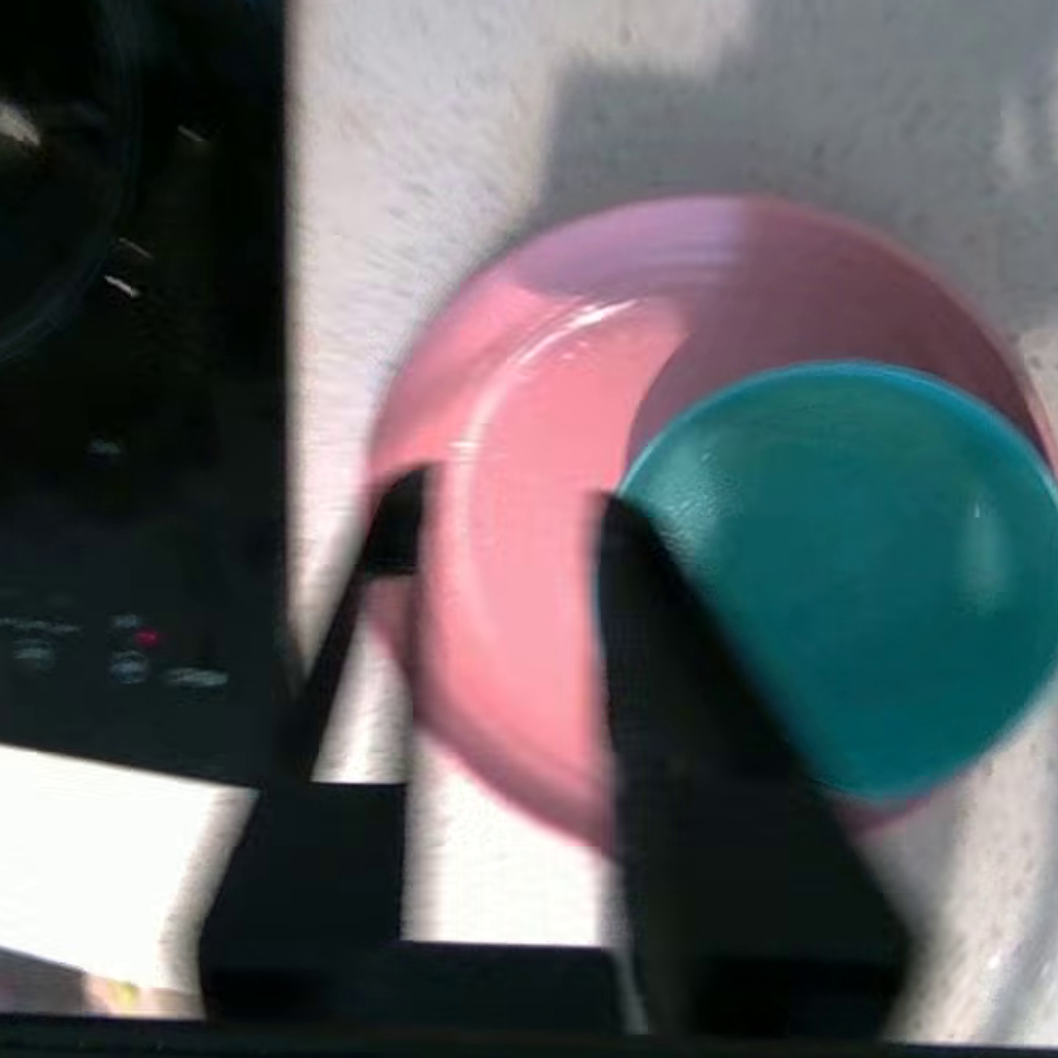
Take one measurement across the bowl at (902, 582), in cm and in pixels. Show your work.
Real size ≈ 10.7 cm
Edges: (759, 374), (1007, 735)
Size in the image = √((1007 − 759)² + (735 − 374)²) = 438 px
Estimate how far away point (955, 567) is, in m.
0.25
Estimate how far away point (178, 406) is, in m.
0.34
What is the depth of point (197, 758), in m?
0.38
